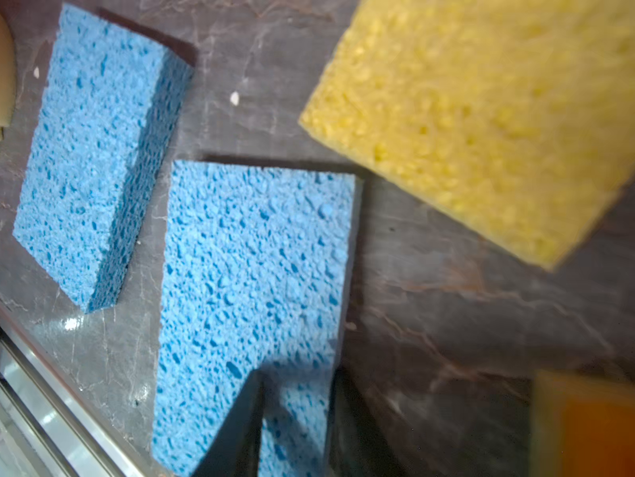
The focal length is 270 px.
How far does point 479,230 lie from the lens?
0.230 ft

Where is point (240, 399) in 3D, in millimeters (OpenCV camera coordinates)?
(-22, 42, 74)

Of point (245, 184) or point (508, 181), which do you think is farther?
point (245, 184)

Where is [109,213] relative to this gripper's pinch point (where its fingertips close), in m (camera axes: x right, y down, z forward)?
(-0.083, -0.058, 0.016)

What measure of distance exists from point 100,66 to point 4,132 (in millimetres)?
128

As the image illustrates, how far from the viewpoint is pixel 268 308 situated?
0.086 m

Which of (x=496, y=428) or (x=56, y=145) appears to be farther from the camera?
(x=56, y=145)

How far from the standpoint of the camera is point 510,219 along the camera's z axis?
68 mm

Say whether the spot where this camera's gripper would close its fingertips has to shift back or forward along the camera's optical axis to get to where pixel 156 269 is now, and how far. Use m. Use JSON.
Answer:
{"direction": "forward", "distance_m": 0.029}

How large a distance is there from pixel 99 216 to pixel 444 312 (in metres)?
0.144

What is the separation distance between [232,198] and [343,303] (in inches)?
1.95

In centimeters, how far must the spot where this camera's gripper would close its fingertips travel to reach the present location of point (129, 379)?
9.9

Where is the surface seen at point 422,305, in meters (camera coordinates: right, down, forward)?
(0.033, 0.020, 0.089)

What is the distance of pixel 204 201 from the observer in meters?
0.093

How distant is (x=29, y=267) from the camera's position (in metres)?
0.158

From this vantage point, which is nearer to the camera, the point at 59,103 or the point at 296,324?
the point at 296,324

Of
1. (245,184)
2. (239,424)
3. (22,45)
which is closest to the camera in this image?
(239,424)

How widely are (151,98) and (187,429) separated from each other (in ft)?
0.400

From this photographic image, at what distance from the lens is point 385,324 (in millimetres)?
93

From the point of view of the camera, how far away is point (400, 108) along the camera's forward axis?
0.074 meters

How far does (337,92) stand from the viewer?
0.079 metres

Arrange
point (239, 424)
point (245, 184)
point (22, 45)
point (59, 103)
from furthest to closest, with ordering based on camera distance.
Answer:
point (22, 45)
point (59, 103)
point (245, 184)
point (239, 424)

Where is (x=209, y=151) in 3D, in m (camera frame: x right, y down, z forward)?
(-0.048, -0.035, 0.112)

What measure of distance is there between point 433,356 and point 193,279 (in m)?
0.085

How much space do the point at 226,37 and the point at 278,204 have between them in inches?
2.99

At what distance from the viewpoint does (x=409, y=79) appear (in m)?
0.073

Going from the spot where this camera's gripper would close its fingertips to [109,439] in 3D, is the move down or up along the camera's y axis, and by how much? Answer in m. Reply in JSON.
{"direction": "down", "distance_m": 0.056}
